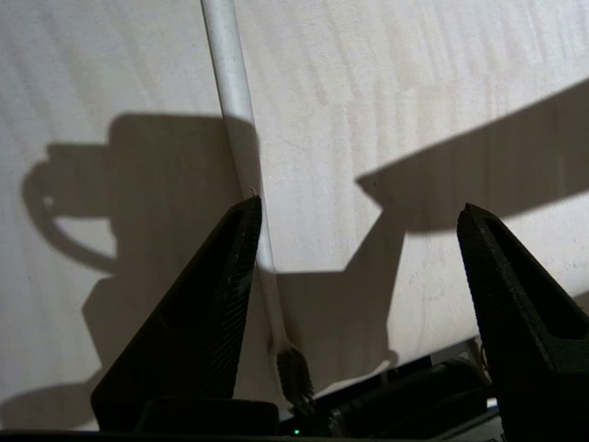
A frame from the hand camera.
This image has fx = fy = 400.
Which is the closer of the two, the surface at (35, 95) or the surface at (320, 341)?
The surface at (35, 95).
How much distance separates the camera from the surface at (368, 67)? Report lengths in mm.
Roughly 155mm.
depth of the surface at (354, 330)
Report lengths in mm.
Roughly 169mm.
